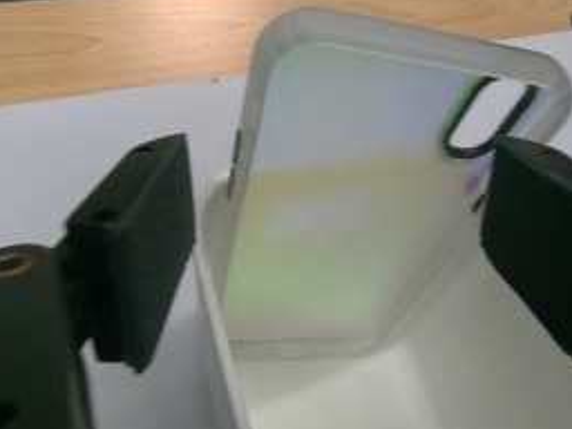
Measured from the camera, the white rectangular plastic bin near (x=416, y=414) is 20 centimetres away.
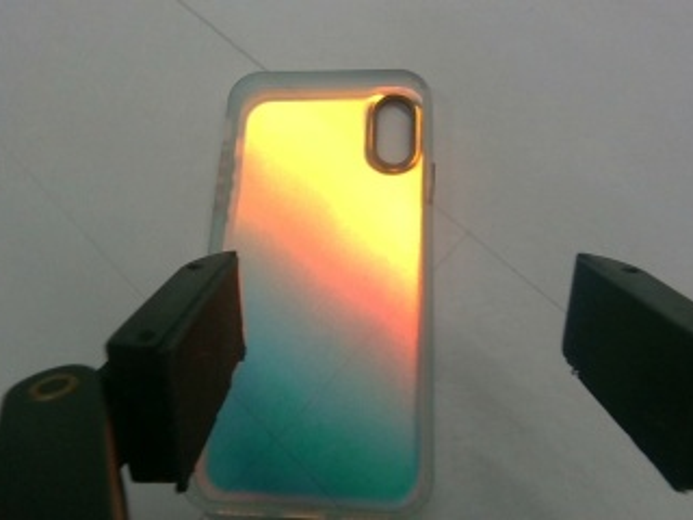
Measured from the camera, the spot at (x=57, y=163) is 18 centimetres away.
